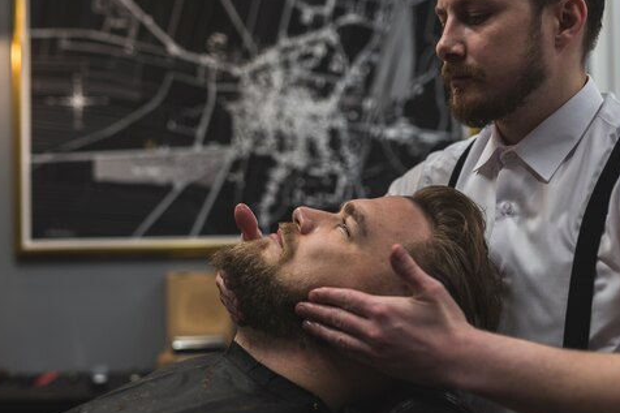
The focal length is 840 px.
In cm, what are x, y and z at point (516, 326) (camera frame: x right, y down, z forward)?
(38, 22, 158)

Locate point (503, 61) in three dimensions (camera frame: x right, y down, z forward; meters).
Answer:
(0.35, -0.26, 1.55)

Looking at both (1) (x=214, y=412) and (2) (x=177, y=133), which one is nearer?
(1) (x=214, y=412)

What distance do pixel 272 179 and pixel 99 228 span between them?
74 centimetres

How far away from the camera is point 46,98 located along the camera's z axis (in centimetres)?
344

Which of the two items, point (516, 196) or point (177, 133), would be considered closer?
point (516, 196)

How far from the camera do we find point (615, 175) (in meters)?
1.46

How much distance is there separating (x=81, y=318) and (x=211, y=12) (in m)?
1.38

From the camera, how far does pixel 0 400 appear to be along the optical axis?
300 centimetres

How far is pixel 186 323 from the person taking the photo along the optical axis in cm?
338

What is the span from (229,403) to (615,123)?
885 mm

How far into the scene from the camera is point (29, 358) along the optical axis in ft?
11.4

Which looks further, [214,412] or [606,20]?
[606,20]

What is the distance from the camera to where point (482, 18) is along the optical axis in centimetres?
158

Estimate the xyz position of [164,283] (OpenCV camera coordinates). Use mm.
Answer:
(-607, 321, 3504)

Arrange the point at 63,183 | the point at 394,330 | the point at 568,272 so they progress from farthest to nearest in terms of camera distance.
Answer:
the point at 63,183, the point at 568,272, the point at 394,330

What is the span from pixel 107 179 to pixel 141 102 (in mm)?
345

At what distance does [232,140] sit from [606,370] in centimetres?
245

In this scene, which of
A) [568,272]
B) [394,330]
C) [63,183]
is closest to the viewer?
[394,330]

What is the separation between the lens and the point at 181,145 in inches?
136

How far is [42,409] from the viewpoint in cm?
302

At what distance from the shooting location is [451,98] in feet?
5.40

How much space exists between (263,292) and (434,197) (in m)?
0.40
